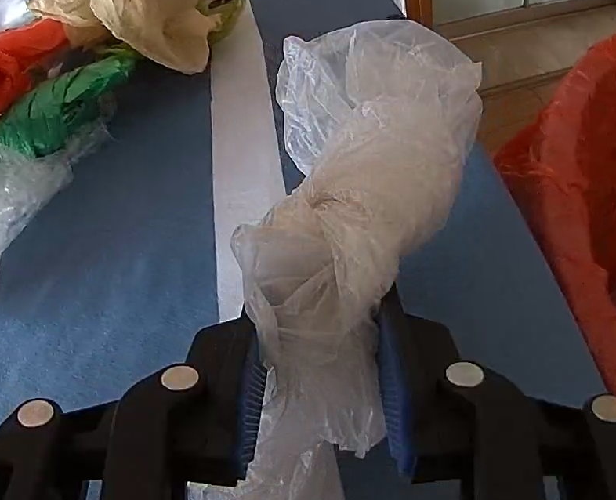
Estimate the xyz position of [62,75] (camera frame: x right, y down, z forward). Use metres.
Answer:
(-0.121, -0.080, 0.202)

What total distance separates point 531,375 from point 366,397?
0.164ft

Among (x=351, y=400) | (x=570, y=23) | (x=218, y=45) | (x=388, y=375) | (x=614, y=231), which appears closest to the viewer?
(x=388, y=375)

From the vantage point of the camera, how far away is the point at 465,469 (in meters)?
0.07

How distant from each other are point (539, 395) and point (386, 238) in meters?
0.07

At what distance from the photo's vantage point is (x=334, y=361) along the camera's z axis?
0.362 feet

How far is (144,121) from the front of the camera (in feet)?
0.71

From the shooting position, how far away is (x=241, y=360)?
0.09m

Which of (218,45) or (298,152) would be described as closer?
(298,152)

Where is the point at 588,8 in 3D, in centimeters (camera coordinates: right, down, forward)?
(99.6, -80.9, 133.4)

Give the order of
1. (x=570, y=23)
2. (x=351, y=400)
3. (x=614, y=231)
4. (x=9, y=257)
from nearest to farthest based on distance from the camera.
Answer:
(x=351, y=400)
(x=9, y=257)
(x=614, y=231)
(x=570, y=23)

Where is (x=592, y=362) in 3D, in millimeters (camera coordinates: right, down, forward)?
(82, 37, 123)

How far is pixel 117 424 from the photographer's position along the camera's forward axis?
0.07 meters

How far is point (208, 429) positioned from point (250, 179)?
123 millimetres

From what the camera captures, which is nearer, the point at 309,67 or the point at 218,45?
the point at 309,67

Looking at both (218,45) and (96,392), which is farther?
(218,45)

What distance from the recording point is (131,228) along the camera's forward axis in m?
0.18

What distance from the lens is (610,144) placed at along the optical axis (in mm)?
208

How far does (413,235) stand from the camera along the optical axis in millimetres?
112

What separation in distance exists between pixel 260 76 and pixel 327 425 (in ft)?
0.54

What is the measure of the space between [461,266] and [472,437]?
0.09 meters

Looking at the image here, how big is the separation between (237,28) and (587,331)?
0.23 metres

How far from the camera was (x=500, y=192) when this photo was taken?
161 millimetres
